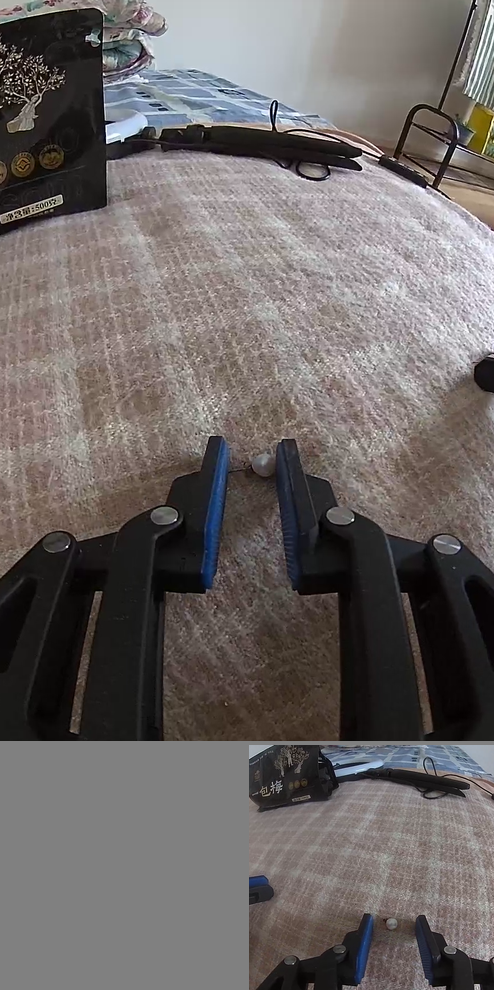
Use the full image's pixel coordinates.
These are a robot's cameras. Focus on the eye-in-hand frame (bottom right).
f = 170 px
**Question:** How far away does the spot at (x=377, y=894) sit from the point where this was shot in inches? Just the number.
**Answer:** 5.7

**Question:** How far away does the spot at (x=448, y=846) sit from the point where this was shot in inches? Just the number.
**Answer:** 6.7

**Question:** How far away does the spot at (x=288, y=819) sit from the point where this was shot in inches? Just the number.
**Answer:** 10.7

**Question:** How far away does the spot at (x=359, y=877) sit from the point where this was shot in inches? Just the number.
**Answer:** 6.3

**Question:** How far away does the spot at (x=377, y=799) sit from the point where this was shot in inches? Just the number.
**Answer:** 10.5

